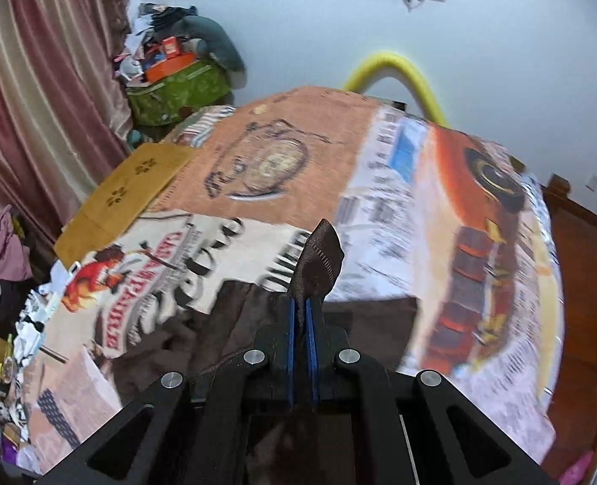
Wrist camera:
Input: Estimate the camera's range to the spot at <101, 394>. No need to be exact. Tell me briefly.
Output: Roughly 22 cm.
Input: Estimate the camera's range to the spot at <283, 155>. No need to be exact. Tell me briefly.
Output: Roughly 50 cm.
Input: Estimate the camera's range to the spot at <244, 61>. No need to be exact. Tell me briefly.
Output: Roughly 128 cm.
